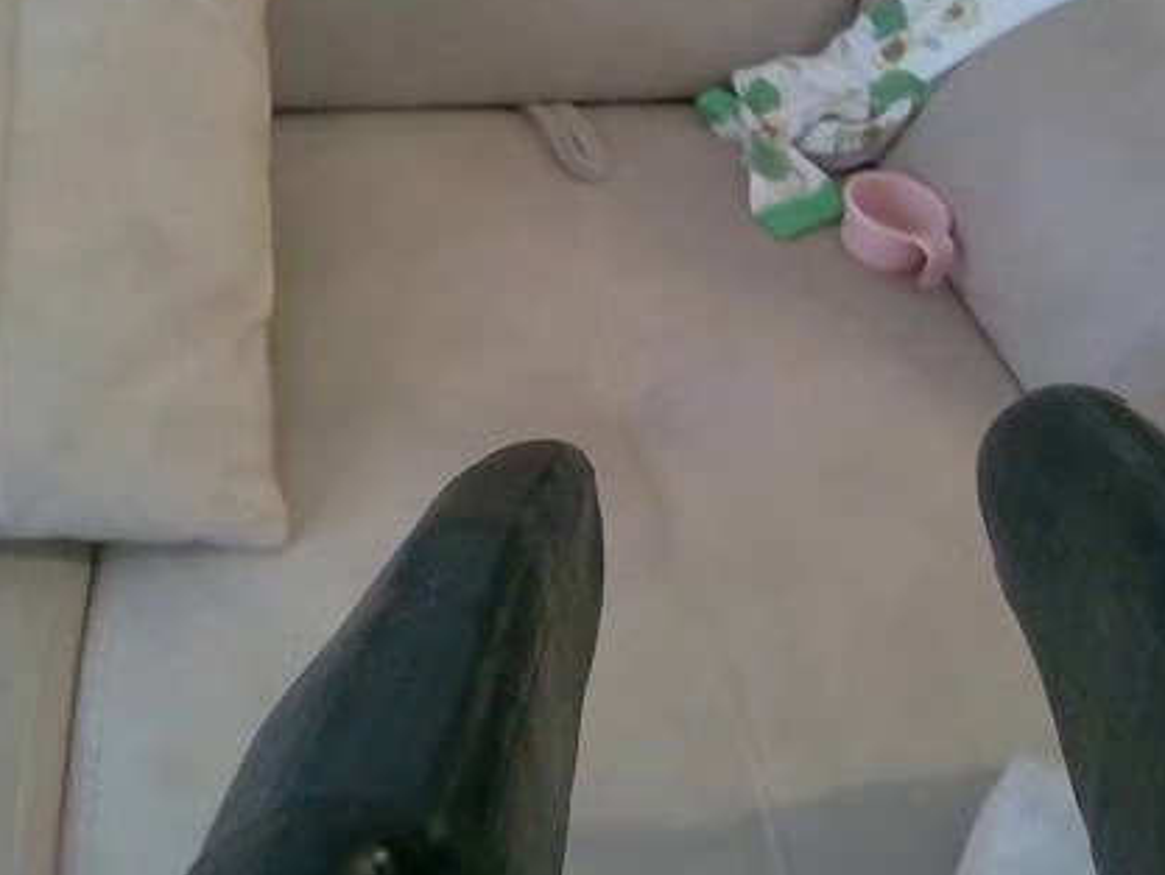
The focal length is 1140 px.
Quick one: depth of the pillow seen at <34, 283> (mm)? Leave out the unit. 513
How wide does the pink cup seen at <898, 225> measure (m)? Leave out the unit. 0.082
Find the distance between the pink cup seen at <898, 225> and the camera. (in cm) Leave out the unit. 81.5
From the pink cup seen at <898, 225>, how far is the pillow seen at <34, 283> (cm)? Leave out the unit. 54.6
